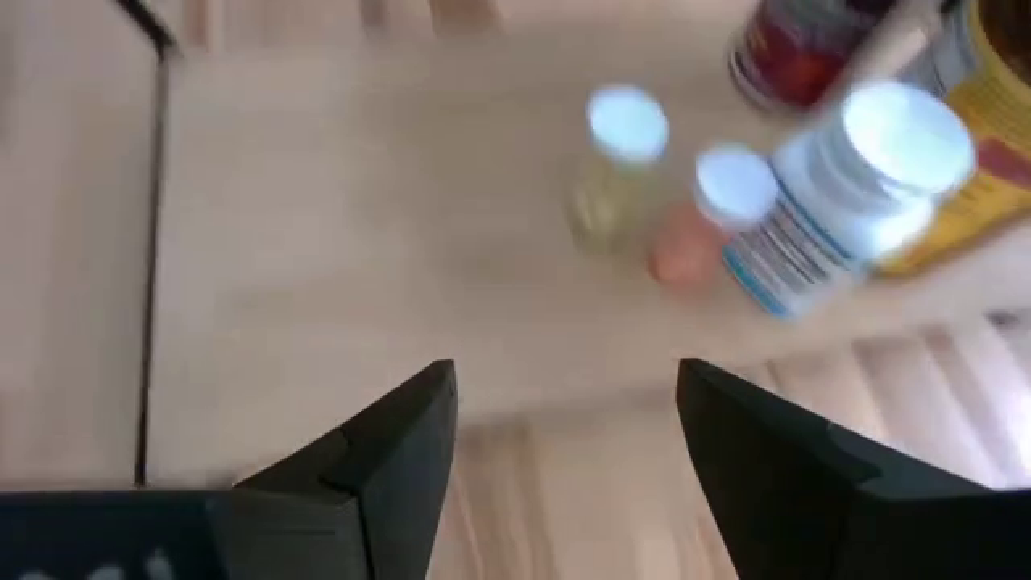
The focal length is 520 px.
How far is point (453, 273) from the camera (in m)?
0.203
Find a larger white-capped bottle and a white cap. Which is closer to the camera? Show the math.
Larger white-capped bottle: at (867, 169), depth ≈ 14.6 cm
White cap: at (629, 123), depth ≈ 16.9 cm
Comparison: 14.6 < 16.9
Answer: larger white-capped bottle
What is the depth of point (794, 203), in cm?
17.0
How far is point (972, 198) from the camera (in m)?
0.168
